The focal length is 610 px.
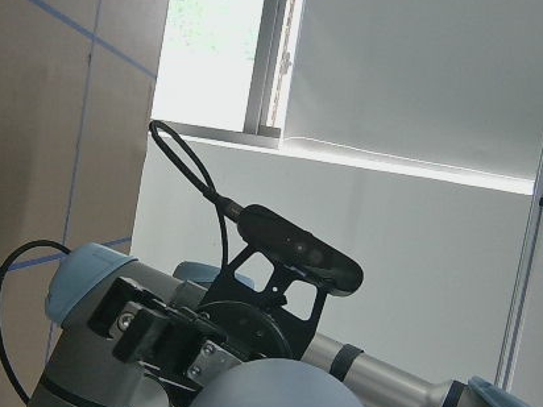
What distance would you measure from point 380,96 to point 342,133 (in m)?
0.209

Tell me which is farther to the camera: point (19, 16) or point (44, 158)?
point (44, 158)

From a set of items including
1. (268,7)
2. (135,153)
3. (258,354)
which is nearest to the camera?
(258,354)

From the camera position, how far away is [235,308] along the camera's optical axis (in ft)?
1.240

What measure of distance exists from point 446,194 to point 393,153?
0.853 ft

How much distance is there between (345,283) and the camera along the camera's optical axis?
0.395 metres

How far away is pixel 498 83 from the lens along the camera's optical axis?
244.9cm

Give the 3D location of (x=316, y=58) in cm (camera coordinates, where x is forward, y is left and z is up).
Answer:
(254.1, -18.4, 59.4)

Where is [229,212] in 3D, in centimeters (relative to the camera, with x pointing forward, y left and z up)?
(40.7, 2.8, -0.6)

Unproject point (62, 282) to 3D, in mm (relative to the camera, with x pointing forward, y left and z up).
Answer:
(454, 159, -60)

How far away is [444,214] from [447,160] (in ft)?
0.709

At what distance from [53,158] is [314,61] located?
1708 mm

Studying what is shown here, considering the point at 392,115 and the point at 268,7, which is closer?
the point at 392,115

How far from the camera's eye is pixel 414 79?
2488 mm

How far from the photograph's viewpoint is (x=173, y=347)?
29.1cm

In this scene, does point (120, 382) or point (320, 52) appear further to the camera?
point (320, 52)

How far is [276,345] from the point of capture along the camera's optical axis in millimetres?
371

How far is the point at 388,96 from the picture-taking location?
2.504m

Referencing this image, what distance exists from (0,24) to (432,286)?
6.601 feet

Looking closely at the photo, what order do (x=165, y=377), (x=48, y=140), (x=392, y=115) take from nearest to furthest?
(x=165, y=377) → (x=48, y=140) → (x=392, y=115)

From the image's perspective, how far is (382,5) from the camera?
2.501 meters

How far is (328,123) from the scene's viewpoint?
2538mm

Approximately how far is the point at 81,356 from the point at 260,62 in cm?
251.8
